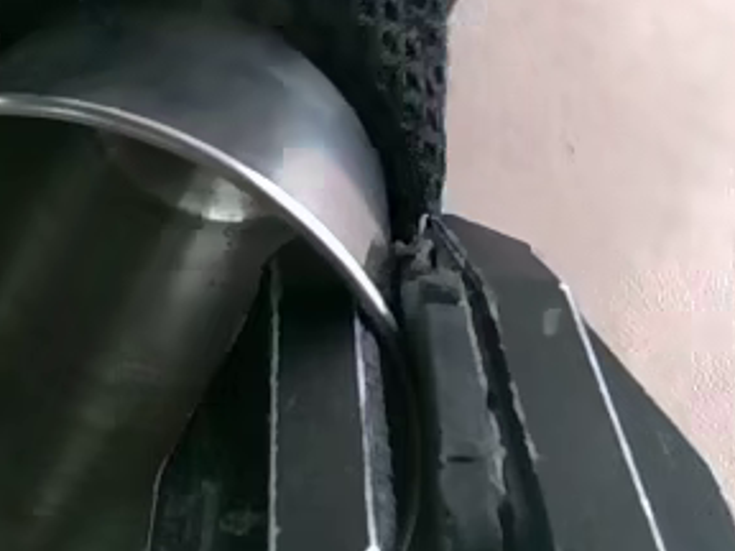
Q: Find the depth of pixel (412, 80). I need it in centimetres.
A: 10.6
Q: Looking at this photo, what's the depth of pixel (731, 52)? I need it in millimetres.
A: 178
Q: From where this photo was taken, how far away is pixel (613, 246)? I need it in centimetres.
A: 15.6
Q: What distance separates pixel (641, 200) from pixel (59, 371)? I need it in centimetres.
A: 9.4
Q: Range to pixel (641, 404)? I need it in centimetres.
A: 7.0
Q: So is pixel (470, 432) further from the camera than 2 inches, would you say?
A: yes
